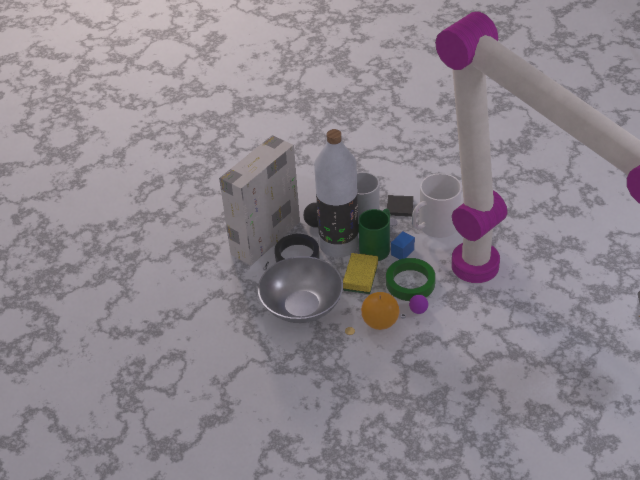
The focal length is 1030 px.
Operator: At what distance from the camera does the box at column 260, row 199 appear? Answer in m. Format: JSON
Robot: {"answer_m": 2.19}
Operator: closer one? the spot at column 42, row 185 / the ball at column 418, row 304
Format: JSON
Robot: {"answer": "ball at column 418, row 304"}
Operator: i need the depth for the sponge at column 360, row 273
Answer in m. Format: JSON
Robot: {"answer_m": 2.20}
Operator: Is the bottle at column 336, row 197 less than 1m out from the lens? Format: JSON
Robot: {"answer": false}
